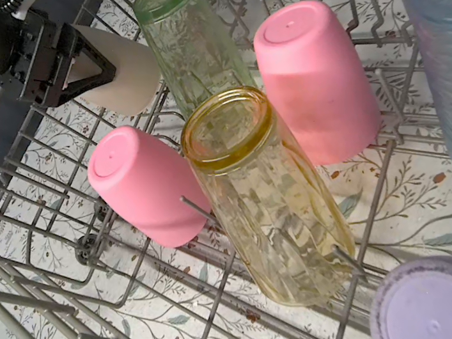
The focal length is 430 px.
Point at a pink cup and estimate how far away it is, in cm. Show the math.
Location: (316, 80)
Opposite edges: (280, 9), (353, 156)
Span in the image = √((353 − 280)² + (156 − 9)²) = 164 px
Physical span ≈ 12.0 cm
Distance = focal length × physical span / span in the image = 430 × 12.0 / 164 = 31.5 cm
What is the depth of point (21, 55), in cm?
35.1
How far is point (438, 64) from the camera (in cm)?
21.4
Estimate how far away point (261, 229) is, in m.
0.265
